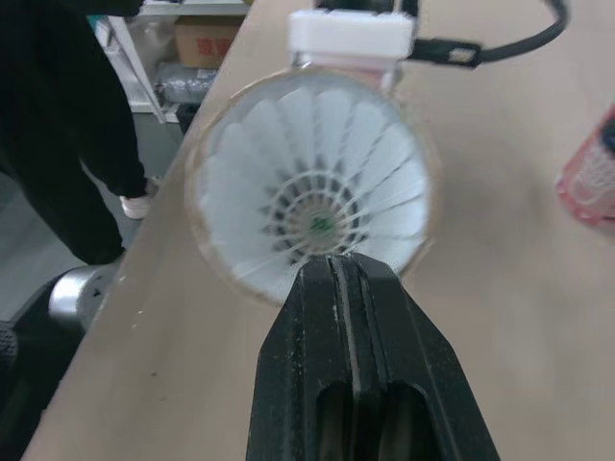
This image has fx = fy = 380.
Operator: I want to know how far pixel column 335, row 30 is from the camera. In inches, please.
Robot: Roughly 5.4 inches from the viewpoint.
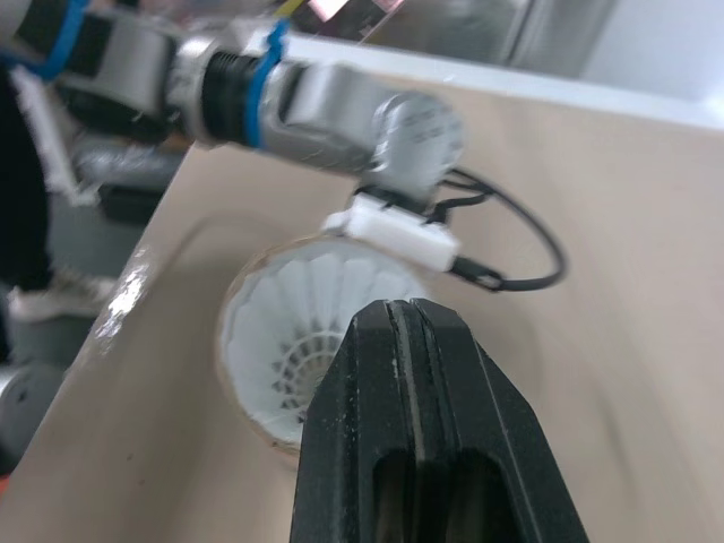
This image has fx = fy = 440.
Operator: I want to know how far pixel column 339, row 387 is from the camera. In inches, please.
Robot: Roughly 2.6 inches from the viewpoint.
